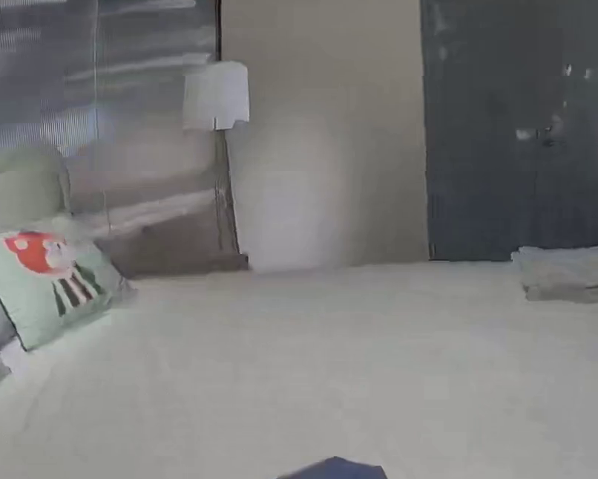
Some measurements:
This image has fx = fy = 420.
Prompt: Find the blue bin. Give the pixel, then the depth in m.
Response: This photo doesn't show any blue bin.

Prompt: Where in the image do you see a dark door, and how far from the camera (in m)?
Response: (531,105), 2.3 m

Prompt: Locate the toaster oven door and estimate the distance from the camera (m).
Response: I can't tell, because I don't see any toaster oven door.

